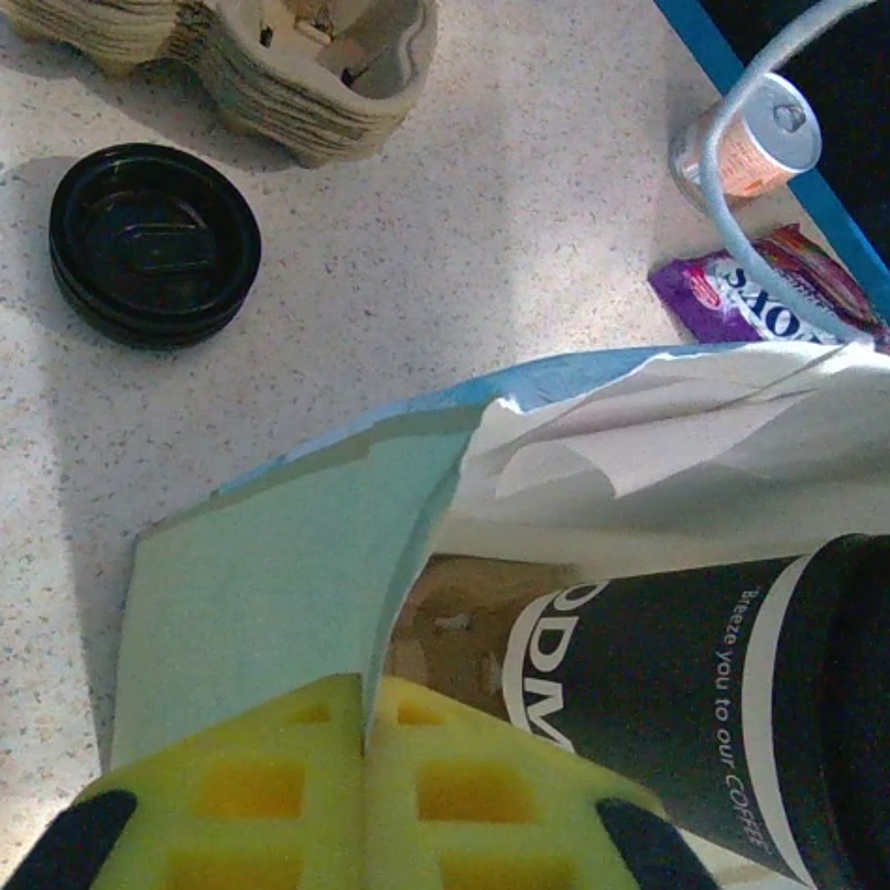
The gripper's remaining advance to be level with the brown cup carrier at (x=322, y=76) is 11.7 in.
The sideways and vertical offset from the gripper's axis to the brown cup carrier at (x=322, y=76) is 0.8 in left and 2.9 in up.
